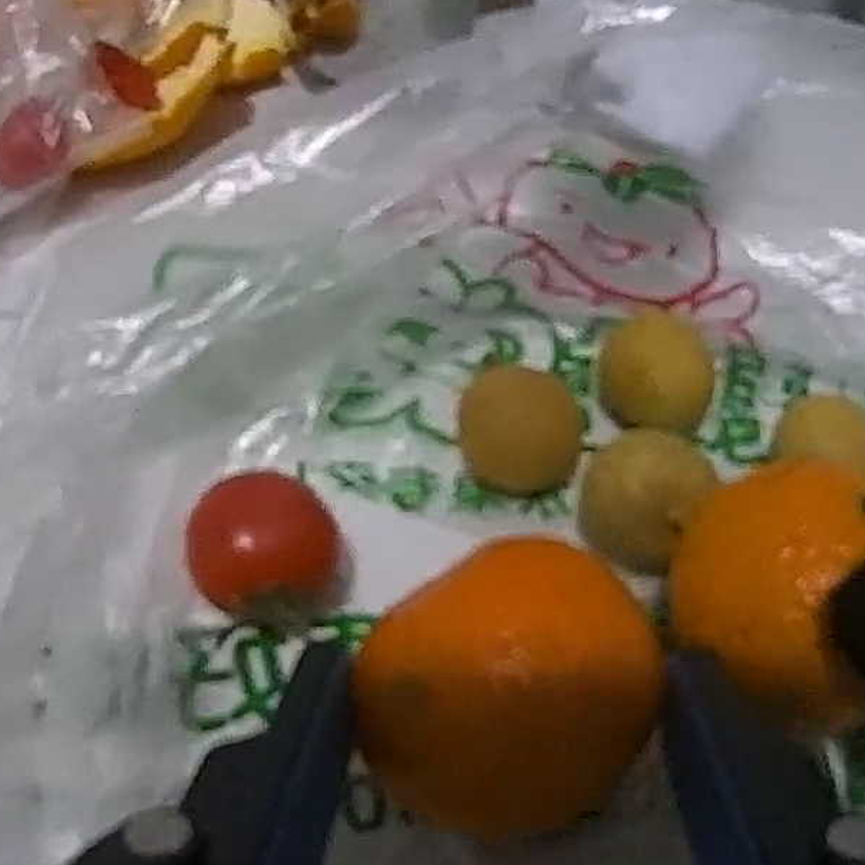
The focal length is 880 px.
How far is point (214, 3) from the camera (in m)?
0.333
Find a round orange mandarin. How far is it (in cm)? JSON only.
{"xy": [509, 684], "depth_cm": 10.6}
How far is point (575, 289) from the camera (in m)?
0.197
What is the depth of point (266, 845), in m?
0.078
